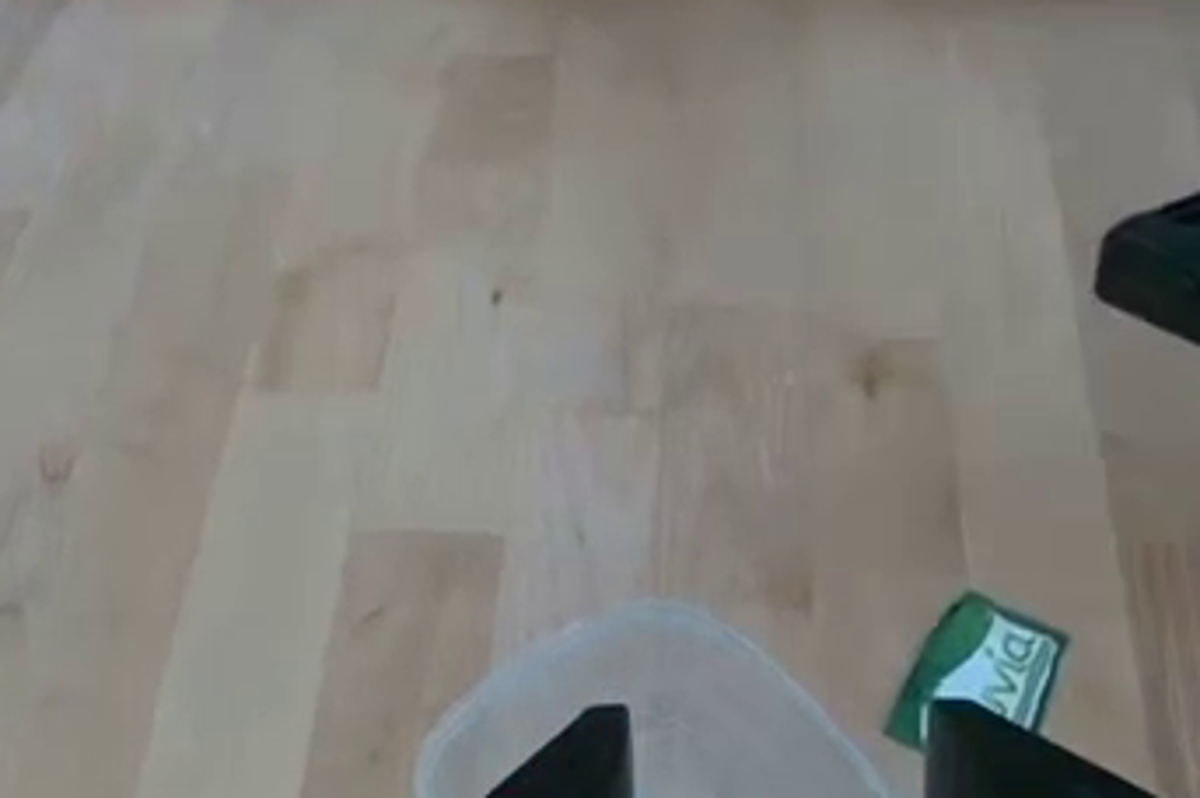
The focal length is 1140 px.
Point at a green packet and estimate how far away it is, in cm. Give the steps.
Location: (988, 663)
Endpoints: (918, 655), (1040, 716)
Apparent size = sqrt((1040 - 918)^2 + (716 - 655)^2) = 136 px
Actual size ≈ 3.7 cm
Distance = focal length * actual size / apparent size = 1140 * 3.7 / 136 = 31.0 cm
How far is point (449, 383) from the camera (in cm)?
37.5
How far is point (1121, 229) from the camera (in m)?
0.252
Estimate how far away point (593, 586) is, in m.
0.339
